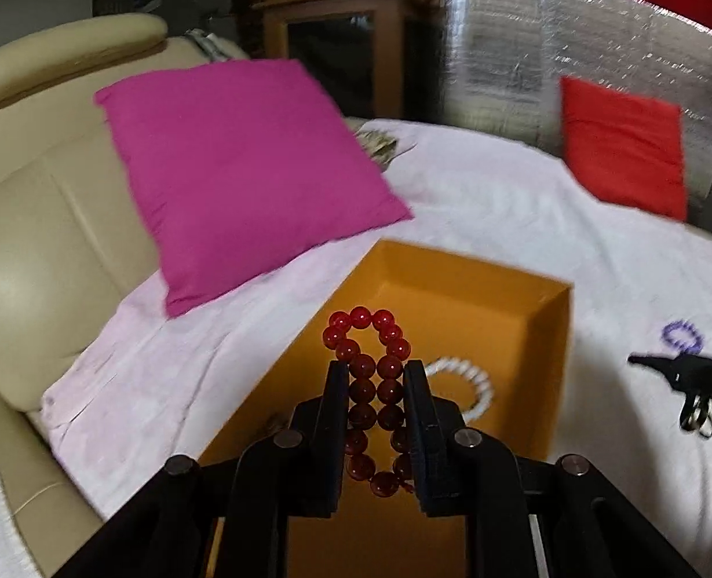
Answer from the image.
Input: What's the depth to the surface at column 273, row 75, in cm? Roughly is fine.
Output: 48 centimetres
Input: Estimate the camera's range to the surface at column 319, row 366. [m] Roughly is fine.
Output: 0.30 metres
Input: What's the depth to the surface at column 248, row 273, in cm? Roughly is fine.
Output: 41 centimetres
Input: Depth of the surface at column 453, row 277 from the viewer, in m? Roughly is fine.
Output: 0.35 metres
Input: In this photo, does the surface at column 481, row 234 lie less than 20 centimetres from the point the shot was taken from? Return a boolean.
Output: false
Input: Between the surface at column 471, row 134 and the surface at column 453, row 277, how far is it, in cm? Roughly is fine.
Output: 50 centimetres
